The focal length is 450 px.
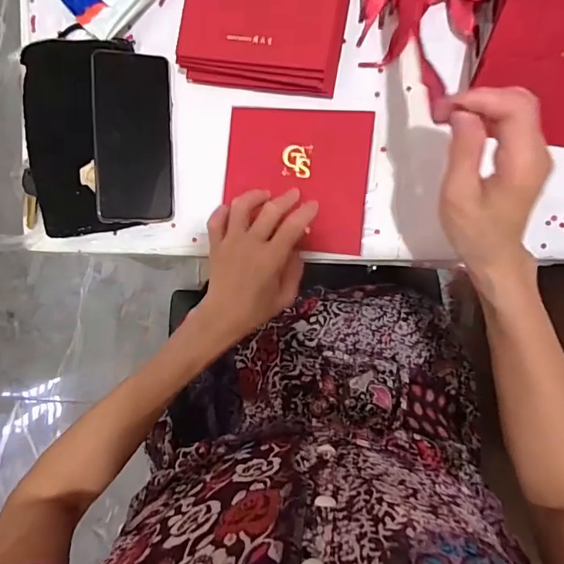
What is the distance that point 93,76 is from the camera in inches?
15.85

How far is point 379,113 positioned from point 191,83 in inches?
7.44

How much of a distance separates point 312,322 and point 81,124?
340 millimetres

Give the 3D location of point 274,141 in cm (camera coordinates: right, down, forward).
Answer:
(-0.9, -14.1, 44.4)

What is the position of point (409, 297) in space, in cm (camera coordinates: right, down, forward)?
(15.8, 1.7, 60.4)

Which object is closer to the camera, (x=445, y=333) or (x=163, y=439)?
(x=163, y=439)

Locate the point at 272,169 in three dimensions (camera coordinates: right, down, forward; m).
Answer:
(-0.012, -0.113, 0.444)

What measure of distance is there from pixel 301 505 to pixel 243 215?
233mm

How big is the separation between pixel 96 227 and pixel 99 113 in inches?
4.51

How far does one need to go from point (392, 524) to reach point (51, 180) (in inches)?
16.23

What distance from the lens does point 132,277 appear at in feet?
4.35

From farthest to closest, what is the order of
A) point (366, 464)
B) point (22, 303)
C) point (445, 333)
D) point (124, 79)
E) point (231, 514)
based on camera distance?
point (22, 303)
point (445, 333)
point (124, 79)
point (366, 464)
point (231, 514)

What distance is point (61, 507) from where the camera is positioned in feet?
1.15

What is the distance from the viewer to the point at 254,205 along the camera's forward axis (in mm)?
403

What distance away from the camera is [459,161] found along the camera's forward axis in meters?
0.32

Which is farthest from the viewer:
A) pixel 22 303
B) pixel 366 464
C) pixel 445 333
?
pixel 22 303

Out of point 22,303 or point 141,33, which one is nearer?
point 141,33

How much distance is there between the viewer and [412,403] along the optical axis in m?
0.50

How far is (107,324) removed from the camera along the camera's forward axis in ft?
4.40

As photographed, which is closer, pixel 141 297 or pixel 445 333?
pixel 445 333

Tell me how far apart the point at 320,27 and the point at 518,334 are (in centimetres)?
30.4

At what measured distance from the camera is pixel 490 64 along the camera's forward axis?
0.40 m

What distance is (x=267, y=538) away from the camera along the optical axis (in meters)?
0.25
